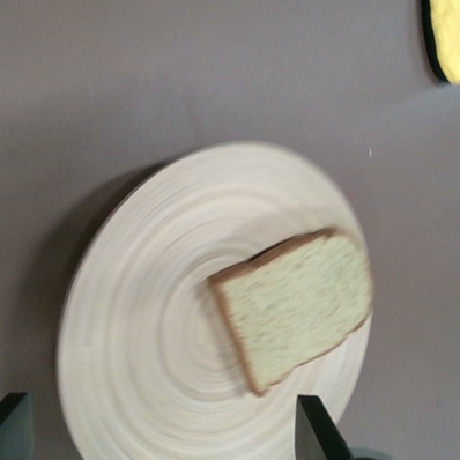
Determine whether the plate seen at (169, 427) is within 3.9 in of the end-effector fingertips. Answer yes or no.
no

